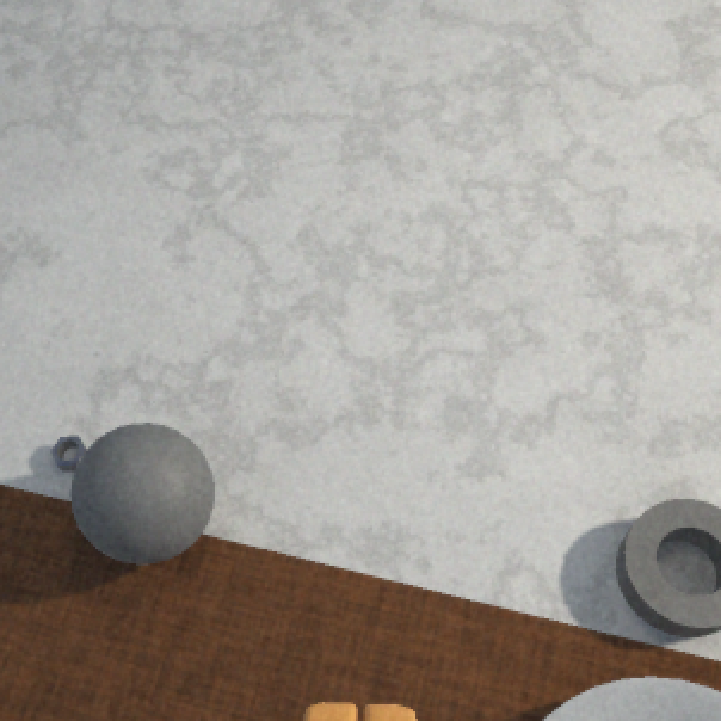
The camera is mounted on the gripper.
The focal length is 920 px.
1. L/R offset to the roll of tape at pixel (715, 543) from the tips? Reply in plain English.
The horizontal offset in the image from the tool tip to the roll of tape is 159 mm right.
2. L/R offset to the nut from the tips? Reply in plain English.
The horizontal offset in the image from the tool tip to the nut is 156 mm left.
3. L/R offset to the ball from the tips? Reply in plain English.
The horizontal offset in the image from the tool tip to the ball is 97 mm left.
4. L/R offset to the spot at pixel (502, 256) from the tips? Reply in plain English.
The horizontal offset in the image from the tool tip to the spot at pixel (502, 256) is 74 mm right.
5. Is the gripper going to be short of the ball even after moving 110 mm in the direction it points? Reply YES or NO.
YES
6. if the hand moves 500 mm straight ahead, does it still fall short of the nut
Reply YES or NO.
NO
